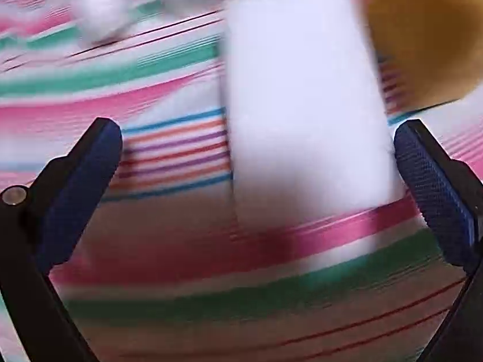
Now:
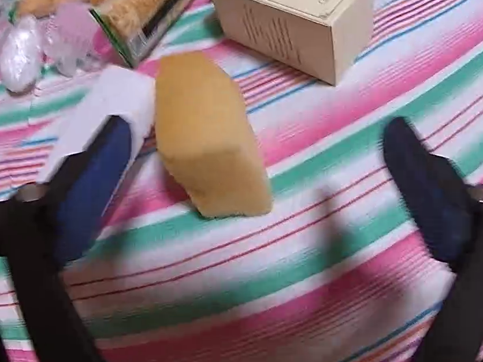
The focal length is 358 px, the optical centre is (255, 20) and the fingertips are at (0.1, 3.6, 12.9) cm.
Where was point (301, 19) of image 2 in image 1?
out of view
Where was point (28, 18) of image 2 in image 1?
out of view
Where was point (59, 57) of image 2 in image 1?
out of view
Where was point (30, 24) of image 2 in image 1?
out of view
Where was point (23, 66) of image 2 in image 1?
[106, 5]
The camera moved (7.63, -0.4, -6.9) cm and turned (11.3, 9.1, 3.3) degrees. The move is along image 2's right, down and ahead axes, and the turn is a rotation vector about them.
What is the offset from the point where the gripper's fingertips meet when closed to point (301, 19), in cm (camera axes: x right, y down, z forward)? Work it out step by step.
Same point in image 1: out of view, so can't triangulate
Depth ≈ 19.3 cm
Right of the camera = (x − centre x) × depth ÷ focal length = (301 − 255) × 19.3 ÷ 358 = 2.5 cm
Down from the camera = (y − centre y) × depth ÷ focal length = (19 − 20) × 19.3 ÷ 358 = -0.1 cm
Offset = (right, down, depth) − fingertips = (2.5, -0.1, 19.3) − (0.1, 3.6, 12.9) = (2.4, -3.7, 6.4) cm
If I closed now, would that point be between the fingertips? no
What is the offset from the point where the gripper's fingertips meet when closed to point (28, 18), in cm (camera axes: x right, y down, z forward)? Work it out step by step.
Same point in image 1: out of view, so can't triangulate
Depth ≈ 27.4 cm
Right of the camera ≈ -20.4 cm
Down from the camera ≈ -0.2 cm
Offset = (right, down, depth) − fingertips = (-20.4, -0.2, 27.4) − (0.1, 3.6, 12.9) = (-20.5, -3.8, 14.5) cm
If I closed now, would that point be between the fingertips? no
